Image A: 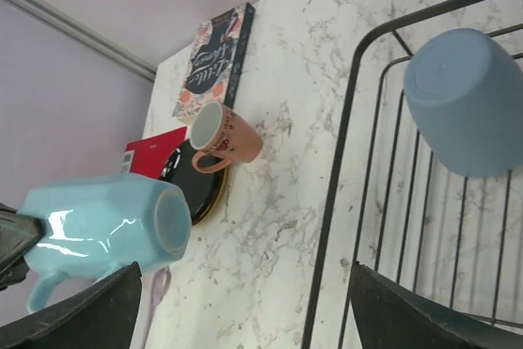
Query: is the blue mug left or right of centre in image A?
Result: Right
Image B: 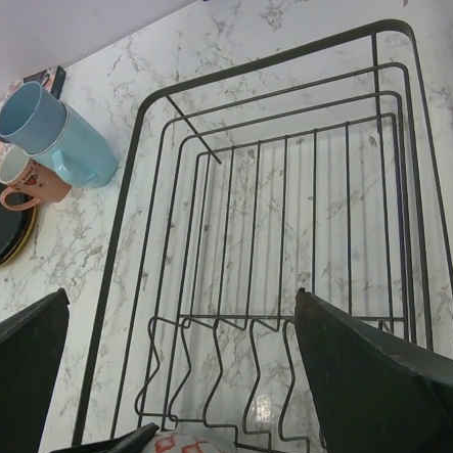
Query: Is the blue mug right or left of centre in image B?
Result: Left
